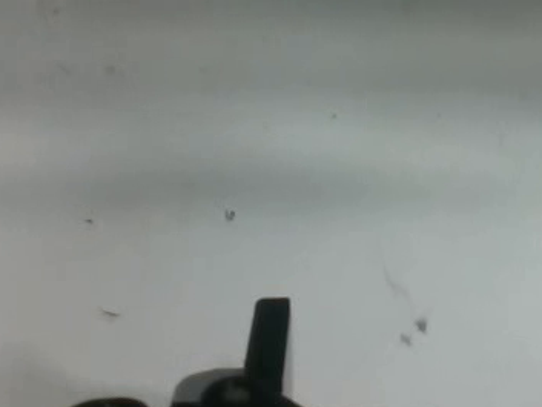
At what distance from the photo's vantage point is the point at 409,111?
54.8cm

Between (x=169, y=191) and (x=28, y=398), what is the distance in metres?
0.13

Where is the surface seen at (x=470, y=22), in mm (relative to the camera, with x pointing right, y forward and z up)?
(125, 573, 114)

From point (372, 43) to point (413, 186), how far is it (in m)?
0.10

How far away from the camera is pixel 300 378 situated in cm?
48.7

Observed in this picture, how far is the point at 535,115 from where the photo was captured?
0.55 metres

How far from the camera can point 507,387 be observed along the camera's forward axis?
482 mm

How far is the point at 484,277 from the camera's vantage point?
19.91 inches

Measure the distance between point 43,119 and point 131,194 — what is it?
0.07 meters

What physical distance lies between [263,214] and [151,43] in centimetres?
13.3

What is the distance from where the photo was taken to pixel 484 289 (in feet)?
1.65

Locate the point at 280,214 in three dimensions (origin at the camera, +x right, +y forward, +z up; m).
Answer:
(0.005, 0.524, -0.006)

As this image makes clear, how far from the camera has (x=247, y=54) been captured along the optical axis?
567 mm

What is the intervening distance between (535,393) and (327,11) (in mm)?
261

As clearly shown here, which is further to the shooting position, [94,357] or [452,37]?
[452,37]

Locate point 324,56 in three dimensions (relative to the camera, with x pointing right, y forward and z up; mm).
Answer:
(33, 565, 91)

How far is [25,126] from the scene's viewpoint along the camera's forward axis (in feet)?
1.81

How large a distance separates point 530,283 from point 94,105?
271mm

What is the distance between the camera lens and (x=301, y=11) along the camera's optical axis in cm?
57.9
